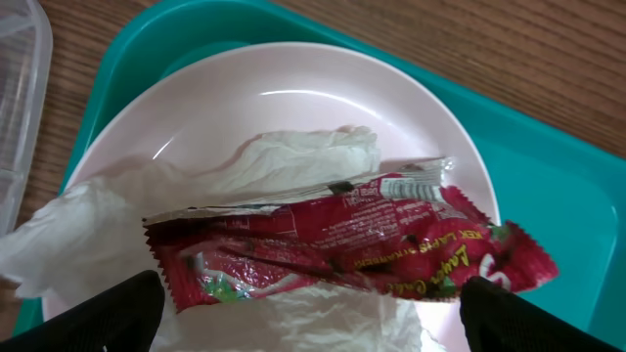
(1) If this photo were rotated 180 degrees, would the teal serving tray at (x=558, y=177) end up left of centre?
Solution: Yes.
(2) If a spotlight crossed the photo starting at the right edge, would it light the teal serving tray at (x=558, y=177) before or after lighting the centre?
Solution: Before.
